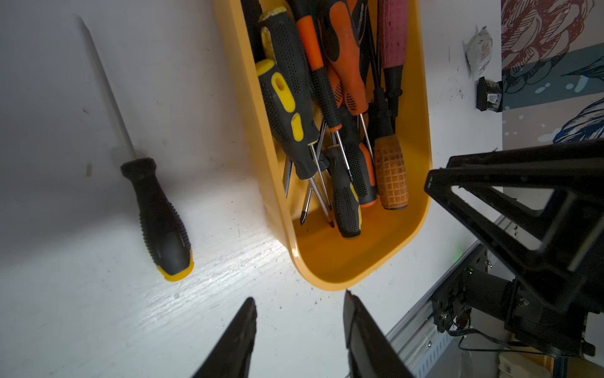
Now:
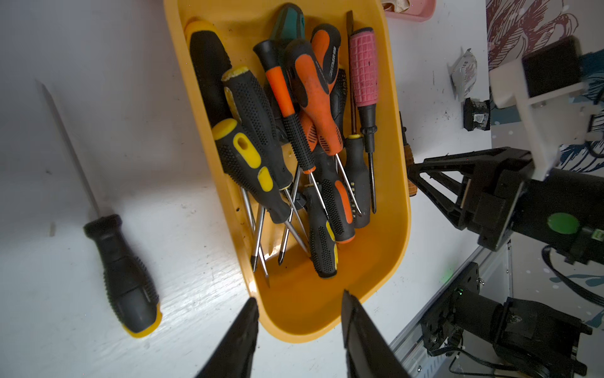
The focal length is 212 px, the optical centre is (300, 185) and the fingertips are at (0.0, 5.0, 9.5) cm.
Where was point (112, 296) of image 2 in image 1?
[148, 236]
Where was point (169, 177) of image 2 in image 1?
[199, 128]
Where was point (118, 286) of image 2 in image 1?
[154, 227]
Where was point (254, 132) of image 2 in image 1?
[289, 77]
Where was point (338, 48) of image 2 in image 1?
[365, 5]
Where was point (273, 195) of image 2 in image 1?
[301, 148]
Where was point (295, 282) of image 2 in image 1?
[318, 243]
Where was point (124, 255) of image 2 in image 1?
[158, 199]
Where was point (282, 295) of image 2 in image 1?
[309, 253]
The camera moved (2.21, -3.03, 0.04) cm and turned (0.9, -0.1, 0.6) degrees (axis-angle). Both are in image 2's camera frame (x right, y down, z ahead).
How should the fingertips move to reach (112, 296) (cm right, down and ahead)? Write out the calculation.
Match in image 1: (148, 236)
Lens distortion: small
With the camera's turn undone = (148, 236) rotated by (-0.9, 0.1, -0.6) degrees = (149, 241)
Disparity in y = 241 - 296 = -55 px
Pixels from centre = 241 - 185 = 56 px
Depth = (focal length · move down - pixels from centre · move ahead) / disparity = (212 · (-3.03) - 56 · 0.04) / (-55) = (-642.36 - 2.24) / (-55) = -644.6 / (-55) = 11.7 cm
Right of the camera ≈ -10.4 cm
Down from the camera ≈ 5.8 cm
From the fingertips = (right, down, depth) - fingertips = (-10.4, 5.8, 11.7) - (0.0, 5.0, 9.5) = (-10.4, 0.8, 2.2) cm
Between the fingers? no
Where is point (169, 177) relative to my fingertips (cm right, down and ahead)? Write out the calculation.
Match in image 1: (199, 128)
Lens distortion: small, but non-square pixels can throw off triangulation
Depth ≈ 15.5 cm
Right of the camera = (x - centre x) · depth / focal length = (169 - 300) · 15.5 / 212 = -9.6 cm
Down from the camera = (y - centre y) · depth / focal length = (177 - 185) · 15.5 / 212 = -0.6 cm
From the fingertips = (right, down, depth) - fingertips = (-9.6, -0.6, 15.5) - (0.0, 5.0, 9.5) = (-9.6, -5.6, 6.0) cm
Between the fingers? no
